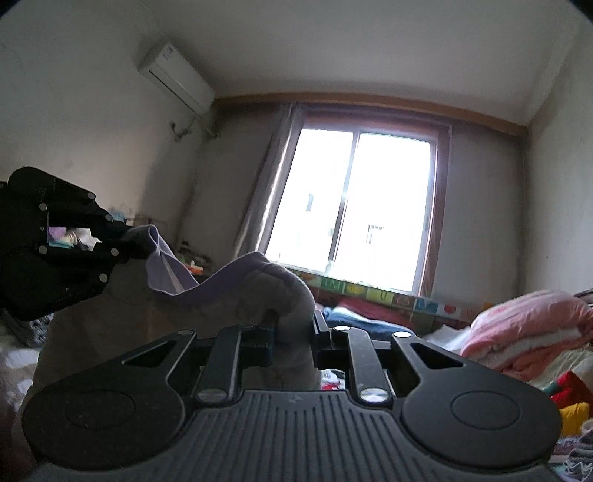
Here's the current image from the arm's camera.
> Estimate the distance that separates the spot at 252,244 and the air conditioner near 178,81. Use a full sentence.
A straight line from the spot at 252,244 to the air conditioner near 178,81 would be 1.52 m long.
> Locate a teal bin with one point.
I can't tell, because I don't see any teal bin.
